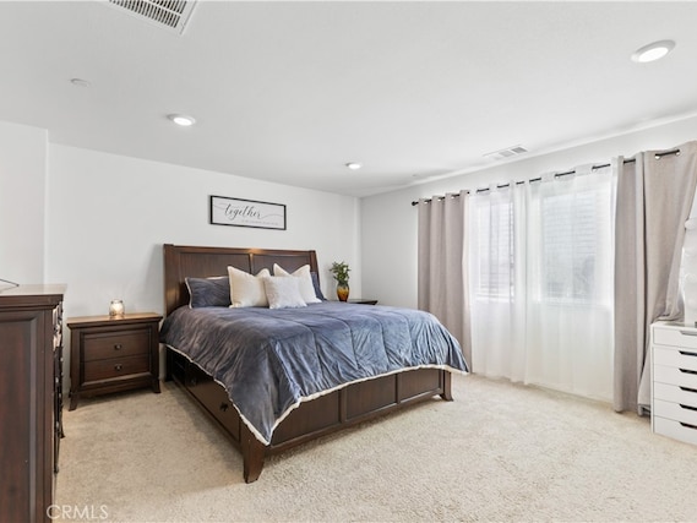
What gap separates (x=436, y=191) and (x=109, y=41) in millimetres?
3667

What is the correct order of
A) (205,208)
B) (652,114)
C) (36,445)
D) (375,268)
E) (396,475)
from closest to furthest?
(36,445), (396,475), (652,114), (205,208), (375,268)

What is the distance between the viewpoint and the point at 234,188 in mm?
4520

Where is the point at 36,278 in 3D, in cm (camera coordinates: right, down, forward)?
(-261, 14, 306)

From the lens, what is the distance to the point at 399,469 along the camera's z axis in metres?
2.13

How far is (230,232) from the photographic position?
177 inches

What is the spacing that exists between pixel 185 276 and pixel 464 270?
3137 mm

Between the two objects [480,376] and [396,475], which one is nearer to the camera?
[396,475]

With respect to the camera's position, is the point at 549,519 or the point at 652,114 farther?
the point at 652,114

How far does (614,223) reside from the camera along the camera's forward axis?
3078mm

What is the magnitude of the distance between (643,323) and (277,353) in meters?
2.84

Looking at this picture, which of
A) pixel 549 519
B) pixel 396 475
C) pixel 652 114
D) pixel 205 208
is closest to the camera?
pixel 549 519

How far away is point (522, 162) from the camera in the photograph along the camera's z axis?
3.80 meters

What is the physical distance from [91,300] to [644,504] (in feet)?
14.6

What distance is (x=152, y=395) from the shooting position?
3407 mm

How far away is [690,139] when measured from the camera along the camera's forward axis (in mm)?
2735

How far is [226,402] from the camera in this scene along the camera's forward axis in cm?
239

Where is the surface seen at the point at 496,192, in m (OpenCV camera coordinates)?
(1.62, -0.75, 3.95)

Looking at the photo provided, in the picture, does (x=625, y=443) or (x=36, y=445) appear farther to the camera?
(x=625, y=443)

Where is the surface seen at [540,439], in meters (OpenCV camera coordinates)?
(1.33, 1.23, 2.50)

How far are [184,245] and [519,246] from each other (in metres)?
3.63

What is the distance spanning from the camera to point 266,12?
5.33ft

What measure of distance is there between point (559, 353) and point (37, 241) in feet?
15.6
